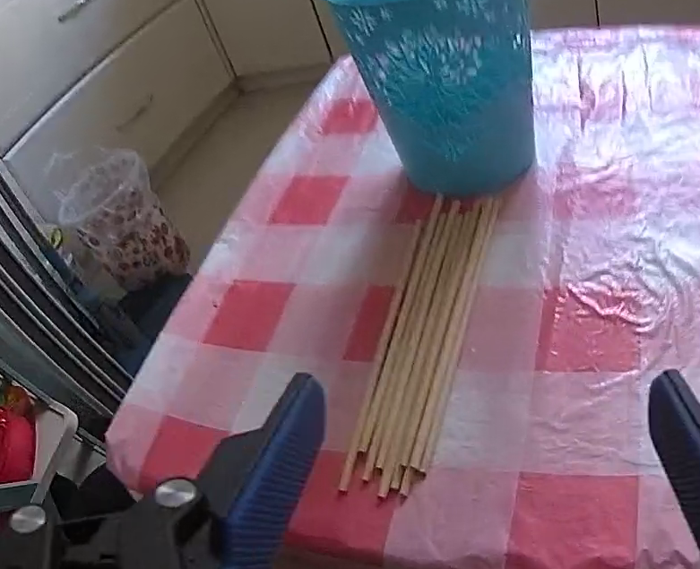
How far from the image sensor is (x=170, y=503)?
0.286 feet

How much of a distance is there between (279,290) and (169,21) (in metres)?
1.388

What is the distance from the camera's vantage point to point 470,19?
272 millimetres

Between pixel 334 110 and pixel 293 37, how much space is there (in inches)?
45.00

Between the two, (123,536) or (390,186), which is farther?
(390,186)

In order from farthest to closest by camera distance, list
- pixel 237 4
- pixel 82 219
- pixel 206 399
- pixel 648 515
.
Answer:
pixel 237 4
pixel 82 219
pixel 206 399
pixel 648 515

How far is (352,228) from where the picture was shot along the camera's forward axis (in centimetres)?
36.5

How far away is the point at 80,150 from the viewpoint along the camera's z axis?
1.146 metres

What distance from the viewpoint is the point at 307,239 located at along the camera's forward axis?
1.220 feet

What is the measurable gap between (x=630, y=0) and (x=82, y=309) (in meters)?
1.262

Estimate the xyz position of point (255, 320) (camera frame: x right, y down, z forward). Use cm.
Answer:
(-5.8, 2.2, 33.7)

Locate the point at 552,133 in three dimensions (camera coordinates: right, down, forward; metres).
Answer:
(0.143, -0.108, 0.366)

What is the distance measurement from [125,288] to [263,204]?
849 millimetres

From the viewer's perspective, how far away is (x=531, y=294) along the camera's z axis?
11.21 inches

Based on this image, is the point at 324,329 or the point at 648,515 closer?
the point at 648,515

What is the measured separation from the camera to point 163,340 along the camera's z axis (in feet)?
1.147

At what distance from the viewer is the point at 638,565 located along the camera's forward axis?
0.573 feet

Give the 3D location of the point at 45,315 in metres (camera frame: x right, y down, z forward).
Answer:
(-0.436, 0.050, 0.694)

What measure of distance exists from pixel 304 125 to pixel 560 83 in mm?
222

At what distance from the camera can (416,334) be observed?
0.955 ft

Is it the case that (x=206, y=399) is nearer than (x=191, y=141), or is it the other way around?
(x=206, y=399)

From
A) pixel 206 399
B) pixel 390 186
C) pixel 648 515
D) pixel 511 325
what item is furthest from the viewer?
pixel 390 186

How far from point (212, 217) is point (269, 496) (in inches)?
46.39
